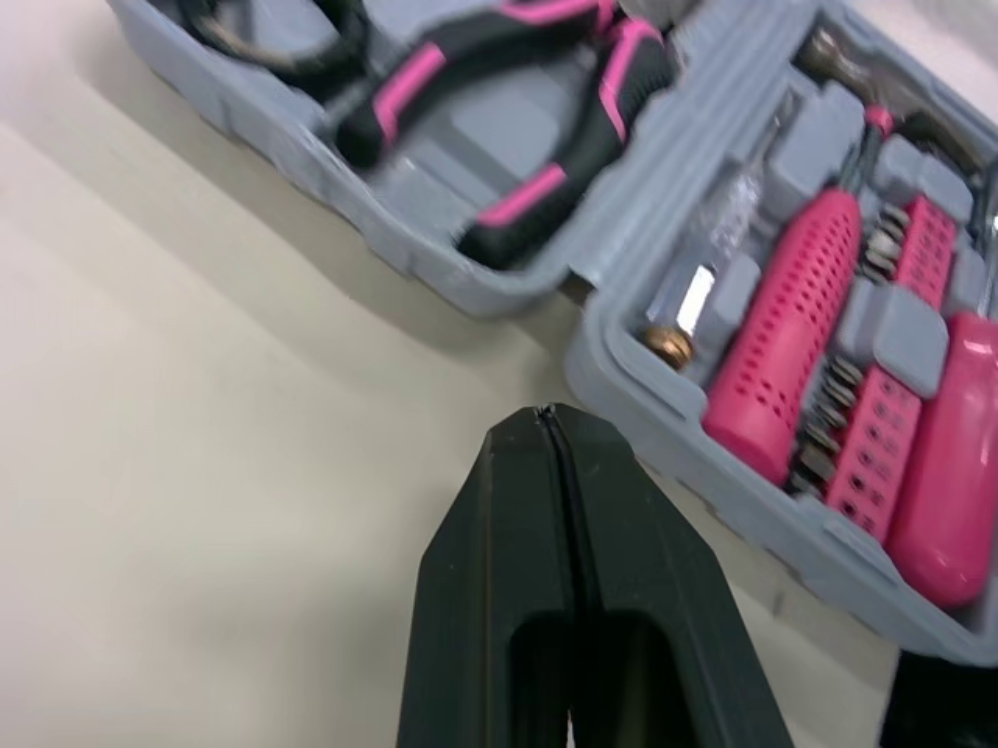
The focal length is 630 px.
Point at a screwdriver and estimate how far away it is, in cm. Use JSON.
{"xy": [757, 393], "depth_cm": 13.2}
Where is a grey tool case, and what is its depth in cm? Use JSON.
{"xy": [479, 141], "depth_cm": 14.1}
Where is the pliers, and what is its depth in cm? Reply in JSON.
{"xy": [510, 35], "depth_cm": 14.7}
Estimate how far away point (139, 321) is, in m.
0.12
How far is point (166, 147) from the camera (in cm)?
13.0
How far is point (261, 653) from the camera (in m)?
0.10
